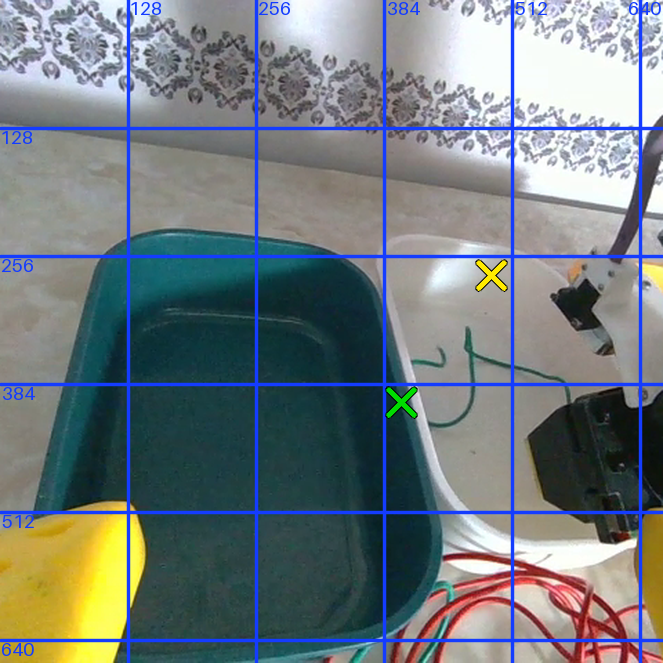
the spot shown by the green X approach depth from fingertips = 17.6cm
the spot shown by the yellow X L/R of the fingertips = right
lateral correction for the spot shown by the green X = right: 0.7cm
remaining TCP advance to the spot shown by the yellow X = 35.4cm
